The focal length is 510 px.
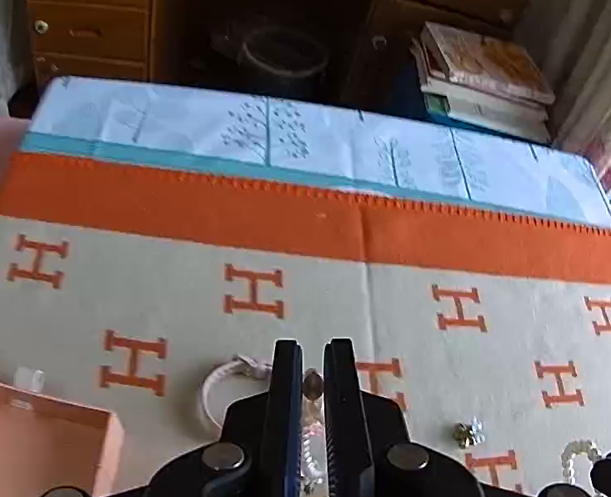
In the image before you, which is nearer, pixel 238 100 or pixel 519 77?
pixel 238 100

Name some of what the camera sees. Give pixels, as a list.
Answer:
- beads [309,454]

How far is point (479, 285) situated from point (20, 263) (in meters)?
0.389

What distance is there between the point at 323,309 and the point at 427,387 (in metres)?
0.100

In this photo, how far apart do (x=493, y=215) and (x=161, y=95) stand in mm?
363

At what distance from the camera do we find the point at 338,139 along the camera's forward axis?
515 millimetres

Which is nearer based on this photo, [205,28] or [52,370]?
[52,370]

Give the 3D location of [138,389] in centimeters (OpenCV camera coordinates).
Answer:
(-11.3, 9.7, 32.9)

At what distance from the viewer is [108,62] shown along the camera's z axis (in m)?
1.169

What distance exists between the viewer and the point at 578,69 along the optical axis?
2.859ft

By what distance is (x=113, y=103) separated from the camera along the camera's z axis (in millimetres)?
482

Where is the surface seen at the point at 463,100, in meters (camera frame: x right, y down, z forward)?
(0.287, -0.266, 0.874)

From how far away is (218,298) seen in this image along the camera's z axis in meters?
0.382

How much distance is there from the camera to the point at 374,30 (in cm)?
108.0

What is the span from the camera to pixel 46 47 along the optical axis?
3.674ft

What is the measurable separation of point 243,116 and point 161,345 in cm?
25.9

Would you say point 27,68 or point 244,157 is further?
point 27,68

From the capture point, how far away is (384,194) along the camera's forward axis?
48.4cm
